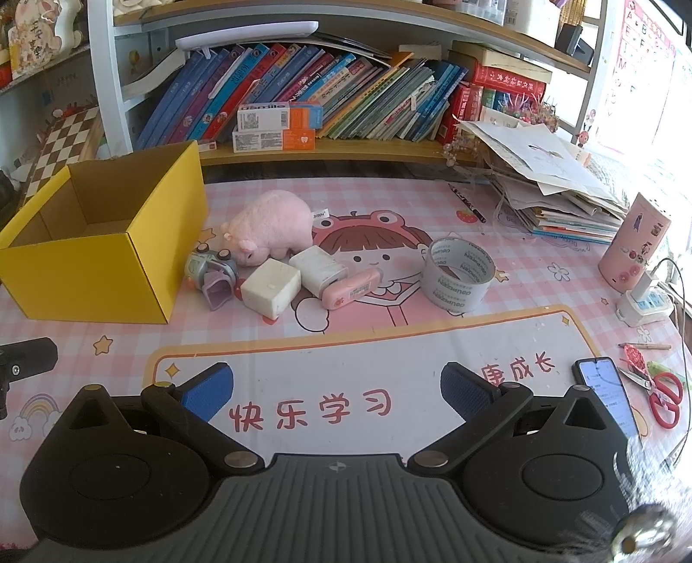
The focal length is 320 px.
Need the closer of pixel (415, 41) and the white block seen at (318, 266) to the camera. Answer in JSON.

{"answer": "white block seen at (318, 266)"}

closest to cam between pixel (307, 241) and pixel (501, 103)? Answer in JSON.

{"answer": "pixel (307, 241)"}

